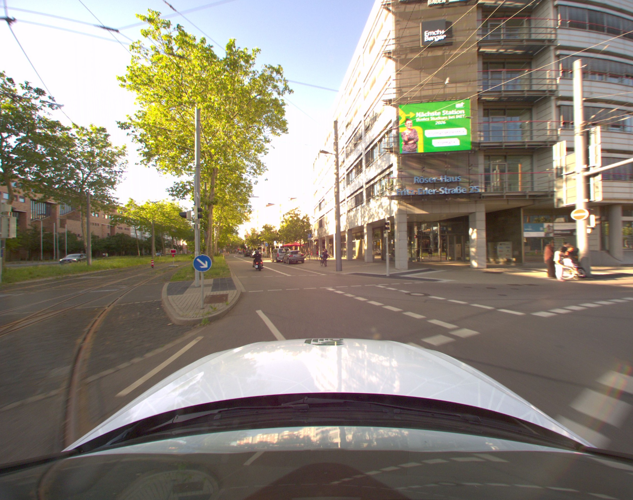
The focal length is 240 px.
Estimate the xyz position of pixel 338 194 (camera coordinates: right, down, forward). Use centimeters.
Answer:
(129, -392, 1742)

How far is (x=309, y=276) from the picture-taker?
1148 cm

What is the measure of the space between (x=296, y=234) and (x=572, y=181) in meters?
34.1

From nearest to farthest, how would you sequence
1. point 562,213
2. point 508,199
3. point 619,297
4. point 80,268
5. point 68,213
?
point 619,297 < point 508,199 < point 562,213 < point 80,268 < point 68,213

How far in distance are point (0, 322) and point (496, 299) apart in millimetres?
11276

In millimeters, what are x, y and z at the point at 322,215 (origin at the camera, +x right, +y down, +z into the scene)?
(238, -5902, 42713)

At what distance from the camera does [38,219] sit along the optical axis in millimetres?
65618

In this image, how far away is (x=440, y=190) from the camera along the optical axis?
15454mm

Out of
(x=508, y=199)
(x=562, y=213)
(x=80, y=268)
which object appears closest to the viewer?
(x=508, y=199)

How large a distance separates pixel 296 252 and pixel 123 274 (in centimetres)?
1464

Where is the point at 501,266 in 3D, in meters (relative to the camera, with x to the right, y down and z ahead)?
(11.34, 1.13, 14.88)

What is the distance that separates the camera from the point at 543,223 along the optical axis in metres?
17.6

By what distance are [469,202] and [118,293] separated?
1955 centimetres

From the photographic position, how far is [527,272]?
12320 millimetres

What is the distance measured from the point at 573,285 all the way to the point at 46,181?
3729cm

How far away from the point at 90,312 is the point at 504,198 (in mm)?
21839

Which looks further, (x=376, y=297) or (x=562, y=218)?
(x=562, y=218)

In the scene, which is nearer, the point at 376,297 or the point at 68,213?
the point at 376,297

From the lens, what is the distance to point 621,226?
20.3 m

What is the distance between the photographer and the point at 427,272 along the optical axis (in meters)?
13.2

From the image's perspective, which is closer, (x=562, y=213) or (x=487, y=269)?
(x=487, y=269)

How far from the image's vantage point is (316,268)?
17.3m

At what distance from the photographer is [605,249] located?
16.8 metres
